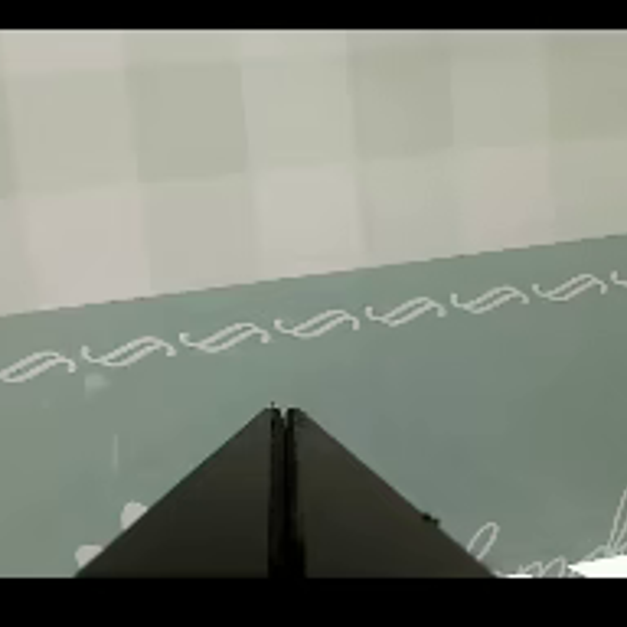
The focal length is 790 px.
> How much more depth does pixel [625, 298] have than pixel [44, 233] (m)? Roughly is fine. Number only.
0.06
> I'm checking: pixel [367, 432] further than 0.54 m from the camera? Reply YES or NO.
NO
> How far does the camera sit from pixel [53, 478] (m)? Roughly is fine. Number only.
0.27
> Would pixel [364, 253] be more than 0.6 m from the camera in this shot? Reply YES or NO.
NO
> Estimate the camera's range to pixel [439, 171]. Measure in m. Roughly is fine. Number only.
0.29
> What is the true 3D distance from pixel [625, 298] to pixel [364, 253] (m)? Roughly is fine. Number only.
0.11
